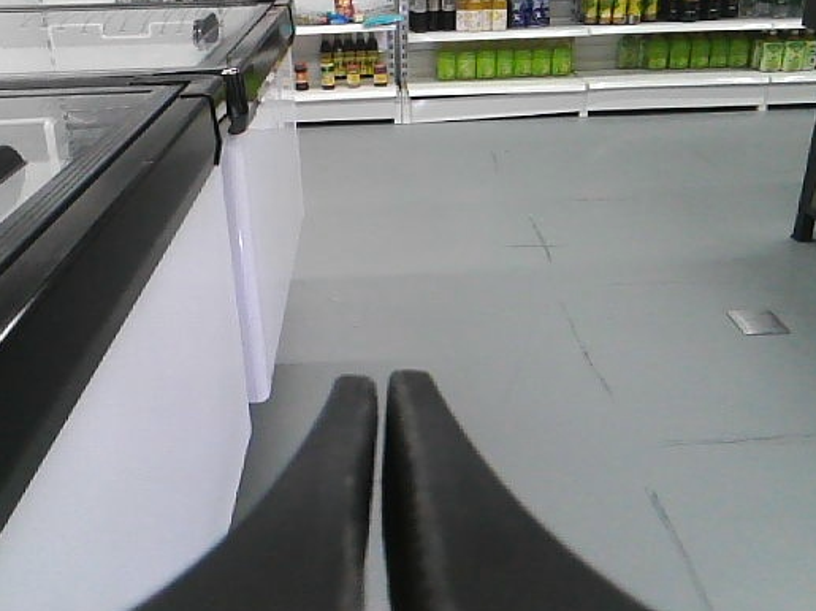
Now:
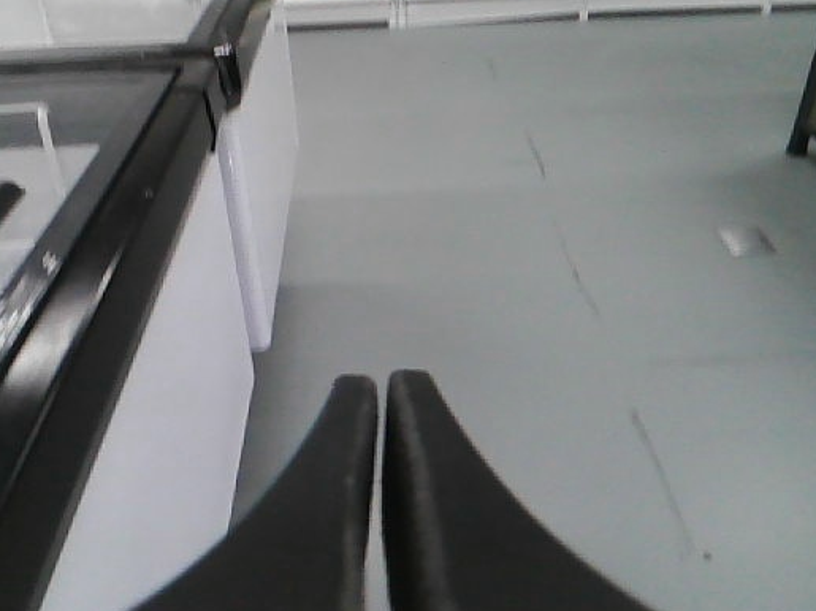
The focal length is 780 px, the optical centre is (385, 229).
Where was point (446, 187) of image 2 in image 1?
[450, 264]
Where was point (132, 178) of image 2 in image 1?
[134, 152]
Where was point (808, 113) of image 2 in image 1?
[811, 195]
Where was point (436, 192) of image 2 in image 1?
[440, 268]
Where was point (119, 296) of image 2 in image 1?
[114, 240]
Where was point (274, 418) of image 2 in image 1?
hidden
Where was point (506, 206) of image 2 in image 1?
[511, 282]
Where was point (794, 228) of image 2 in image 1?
[805, 305]
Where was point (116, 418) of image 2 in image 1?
[103, 372]
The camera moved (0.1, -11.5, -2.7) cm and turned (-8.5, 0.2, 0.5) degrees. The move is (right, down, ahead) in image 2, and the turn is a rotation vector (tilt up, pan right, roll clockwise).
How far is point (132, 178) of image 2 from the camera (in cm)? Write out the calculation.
Match in image 1: (134, 152)
Lens distortion: small
Corrected for the turn = (134, 152) rotated by (8.5, -0.2, -0.5) degrees = (123, 35)
Parallax in y = 35 − 178 = -143 px
Pixels from centre = 35 − 229 = -194 px
Depth = (focal length × move down − pixels from centre × move ahead) ÷ parallax = (780 × (-11.5) − (-194) × (-2.7)) ÷ (-143) = (-8970 − 523.8) ÷ (-143) = -9493.8 ÷ (-143) = 66.4 cm
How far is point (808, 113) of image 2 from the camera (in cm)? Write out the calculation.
Match in image 1: (811, 195)
Lens distortion: small
Corrected for the turn = (811, 195) rotated by (8.5, -0.2, -0.5) degrees = (814, 74)
Parallax in y = 74 − 113 = -39 px
Pixels from centre = 74 − 229 = -155 px
Depth = (focal length × move down − pixels from centre × move ahead) ÷ parallax = (780 × (-11.5) − (-155) × (-2.7)) ÷ (-39) = (-8970 − 418.5) ÷ (-39) = -9388.5 ÷ (-39) = 240.7 cm
